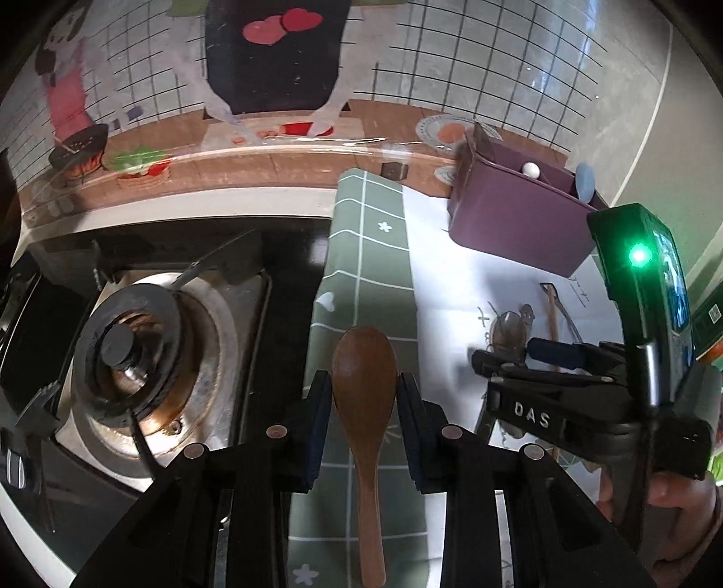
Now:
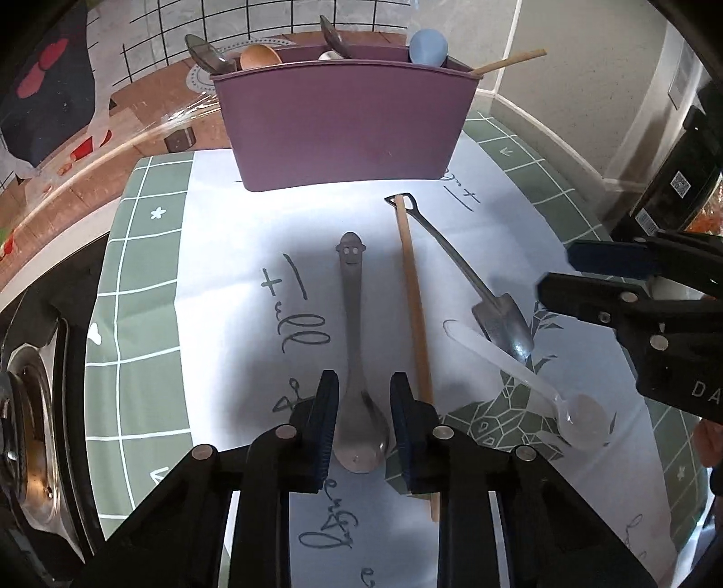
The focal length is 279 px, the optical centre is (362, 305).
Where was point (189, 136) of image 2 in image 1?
[402, 171]
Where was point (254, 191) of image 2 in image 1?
[458, 244]
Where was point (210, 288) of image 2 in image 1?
[440, 306]
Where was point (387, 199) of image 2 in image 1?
[541, 284]
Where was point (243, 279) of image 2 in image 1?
[464, 308]
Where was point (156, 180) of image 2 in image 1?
[375, 196]
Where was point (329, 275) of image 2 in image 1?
[514, 325]
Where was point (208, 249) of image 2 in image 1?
[434, 276]
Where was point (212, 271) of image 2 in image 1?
[441, 294]
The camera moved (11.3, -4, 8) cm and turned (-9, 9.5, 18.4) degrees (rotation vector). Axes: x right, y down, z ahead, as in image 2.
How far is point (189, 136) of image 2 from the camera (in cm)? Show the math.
In image 1: (402, 171)
Lens distortion: too large to triangulate
Depth ≈ 20.0 cm
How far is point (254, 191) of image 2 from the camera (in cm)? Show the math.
In image 1: (458, 244)
Lens distortion: too large to triangulate
Depth ≈ 20.1 cm
